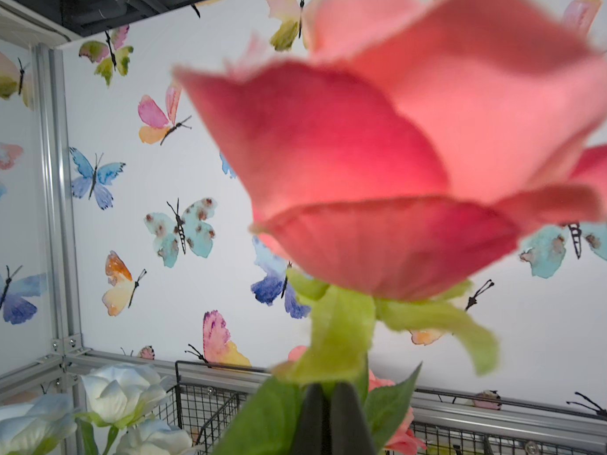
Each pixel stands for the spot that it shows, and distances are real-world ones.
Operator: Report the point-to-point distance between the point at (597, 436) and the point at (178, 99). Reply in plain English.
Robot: Around 68.7 cm.
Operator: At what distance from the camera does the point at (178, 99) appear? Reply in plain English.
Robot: The depth is 50.0 cm.
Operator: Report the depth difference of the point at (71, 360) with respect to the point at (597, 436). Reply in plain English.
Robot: Around 27.5 cm deeper.
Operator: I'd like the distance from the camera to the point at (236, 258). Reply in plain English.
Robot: Estimated at 47.5 cm.
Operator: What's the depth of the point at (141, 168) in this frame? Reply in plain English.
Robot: The camera is 53.2 cm from the point at (141, 168).
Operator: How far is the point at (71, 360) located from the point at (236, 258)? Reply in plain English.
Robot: Looks like 37.6 cm.
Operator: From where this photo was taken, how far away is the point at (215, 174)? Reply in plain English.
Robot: The depth is 48.2 cm.
